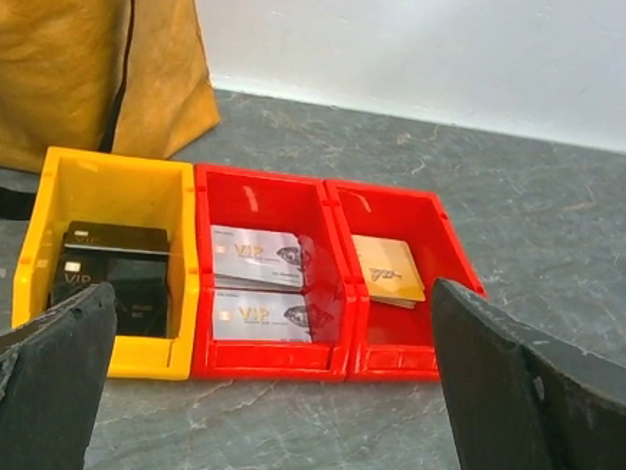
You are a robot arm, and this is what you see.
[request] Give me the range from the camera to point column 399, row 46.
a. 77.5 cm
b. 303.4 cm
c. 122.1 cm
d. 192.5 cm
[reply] a. 77.5 cm
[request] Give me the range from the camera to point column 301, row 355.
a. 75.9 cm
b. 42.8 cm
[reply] b. 42.8 cm
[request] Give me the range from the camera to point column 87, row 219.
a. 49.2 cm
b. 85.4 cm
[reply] a. 49.2 cm
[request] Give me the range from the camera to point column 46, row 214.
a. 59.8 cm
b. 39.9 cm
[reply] b. 39.9 cm
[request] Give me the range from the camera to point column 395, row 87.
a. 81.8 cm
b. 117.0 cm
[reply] a. 81.8 cm
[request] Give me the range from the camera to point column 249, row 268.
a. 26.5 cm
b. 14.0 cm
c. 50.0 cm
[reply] c. 50.0 cm
